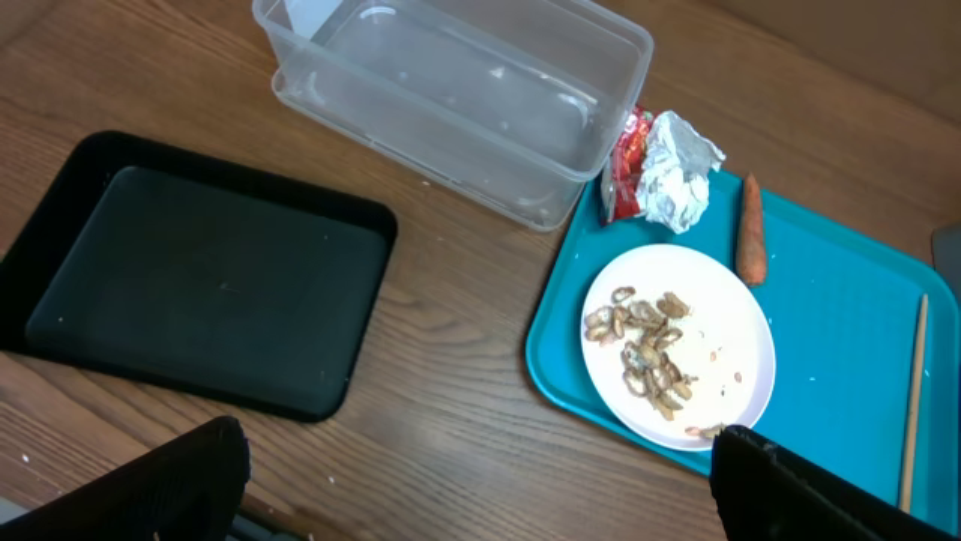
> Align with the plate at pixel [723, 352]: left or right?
Right.
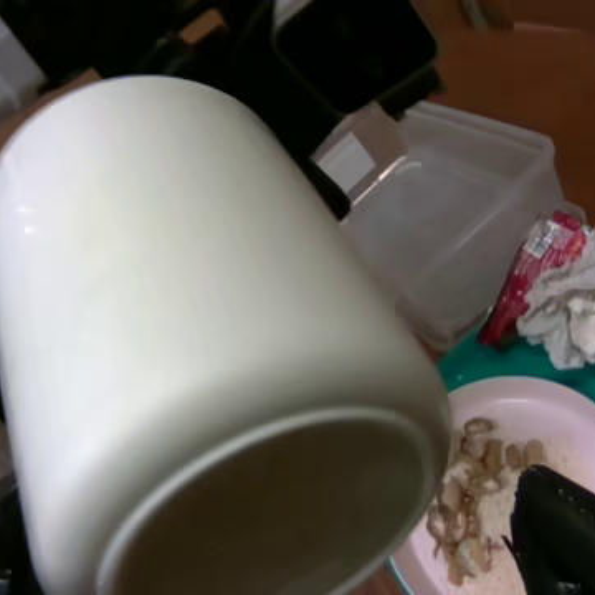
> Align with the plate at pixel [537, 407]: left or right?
Right.
